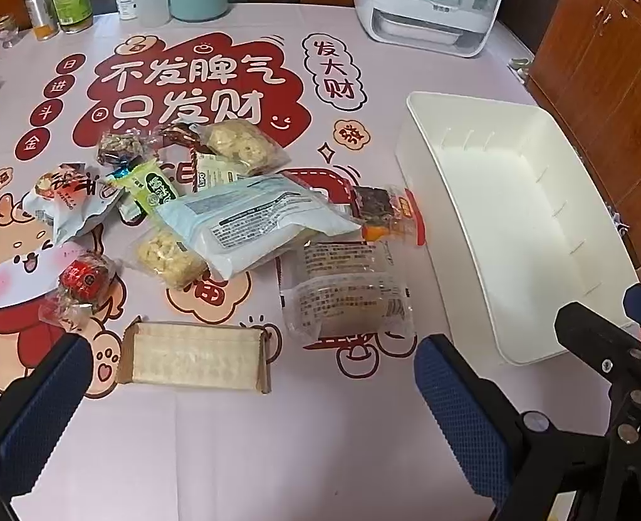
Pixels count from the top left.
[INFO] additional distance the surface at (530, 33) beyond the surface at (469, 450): 2.217 m
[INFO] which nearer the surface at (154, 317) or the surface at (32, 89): The surface at (154, 317)
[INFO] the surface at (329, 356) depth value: 0.339 m
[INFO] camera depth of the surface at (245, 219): 0.310 m
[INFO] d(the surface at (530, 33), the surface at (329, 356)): 3.147 m
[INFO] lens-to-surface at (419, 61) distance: 0.604 m
